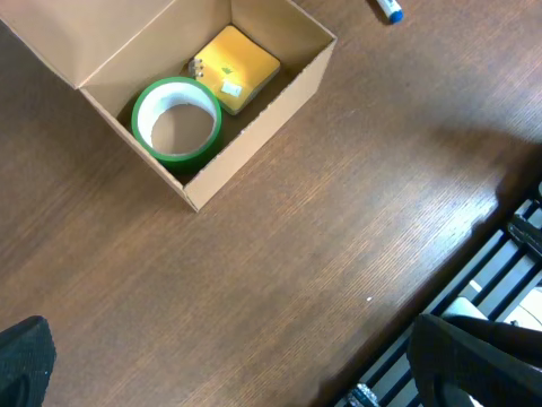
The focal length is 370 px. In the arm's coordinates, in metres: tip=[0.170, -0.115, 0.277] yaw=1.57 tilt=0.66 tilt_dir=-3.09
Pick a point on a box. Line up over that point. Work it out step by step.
Box: pixel (115, 44)
Spot straight below the gripper: (244, 292)
Gap right in the picture ≈ -0.116 m
Gap up in the picture ≈ 0.218 m
Picture right, in the arm's axes = (cos(yaw), sin(yaw)) = (cos(1.57), sin(1.57)) = (0.001, 1.000)
Picture up, in the arm's axes = (-sin(yaw), cos(yaw)) = (-1.000, 0.001)
Move = gap right × picture right + gap up × picture up = -0.116 × (0.001, 1.000) + 0.218 × (-1.000, 0.001) = (-0.218, -0.116) m
Goal = tip + move = (0.170, -0.115) + (-0.218, -0.116) = (-0.048, -0.231) m
Distance to move = √((-0.218)² + (-0.116)²) = 0.247 m
Lined up before moving (within 0.02 m)? 0.247 ≥ 0.02, so no
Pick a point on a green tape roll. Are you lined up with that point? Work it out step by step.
Green tape roll: pixel (178, 91)
Spot straight below the gripper: (244, 292)
Gap right in the picture ≈ -0.069 m
Gap up in the picture ≈ 0.204 m
Picture right, in the arm's axes = (cos(yaw), sin(yaw)) = (cos(1.57), sin(1.57)) = (0.001, 1.000)
Picture up, in the arm's axes = (-sin(yaw), cos(yaw)) = (-1.000, 0.001)
Move = gap right × picture right + gap up × picture up = -0.069 × (0.001, 1.000) + 0.204 × (-1.000, 0.001) = (-0.204, -0.069) m
Goal = tip + move = (0.170, -0.115) + (-0.204, -0.069) = (-0.034, -0.184) m
Distance to move = √((-0.204)² + (-0.069)²) = 0.215 m
Lined up (within 0.02 m)? 0.215 ≥ 0.02, so no
